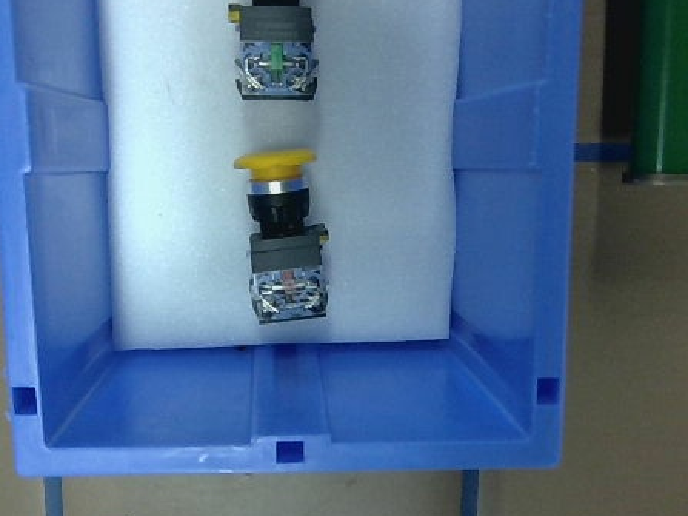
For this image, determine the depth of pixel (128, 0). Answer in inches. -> 13 in
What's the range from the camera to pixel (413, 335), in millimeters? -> 370 mm
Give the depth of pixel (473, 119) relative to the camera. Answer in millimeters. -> 327 mm
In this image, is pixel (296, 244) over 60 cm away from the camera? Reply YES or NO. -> NO
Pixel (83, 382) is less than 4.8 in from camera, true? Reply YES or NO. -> NO
